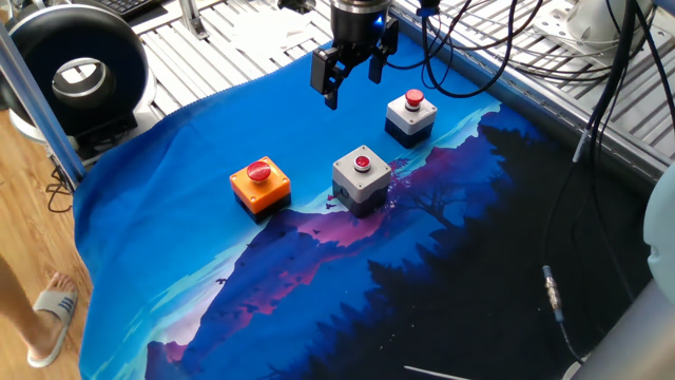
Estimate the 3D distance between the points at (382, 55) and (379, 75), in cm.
3.9
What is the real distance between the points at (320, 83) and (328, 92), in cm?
3.0
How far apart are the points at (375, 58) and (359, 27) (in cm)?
12.1
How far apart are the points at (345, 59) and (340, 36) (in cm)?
3.8
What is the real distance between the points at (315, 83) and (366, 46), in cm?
8.7
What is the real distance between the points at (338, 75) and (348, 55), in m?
0.030
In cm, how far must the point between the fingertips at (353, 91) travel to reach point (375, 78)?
4.3
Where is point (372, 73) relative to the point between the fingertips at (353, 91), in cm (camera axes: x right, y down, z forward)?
3.0, -3.0, 1.2
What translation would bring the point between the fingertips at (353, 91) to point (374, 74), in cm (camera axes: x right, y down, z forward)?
3.3, -2.8, 0.9
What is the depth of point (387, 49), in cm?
72.6
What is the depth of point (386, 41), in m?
0.734
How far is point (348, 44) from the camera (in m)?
0.650
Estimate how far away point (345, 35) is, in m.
0.630
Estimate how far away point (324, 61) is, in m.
0.637
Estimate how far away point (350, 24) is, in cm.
61.5
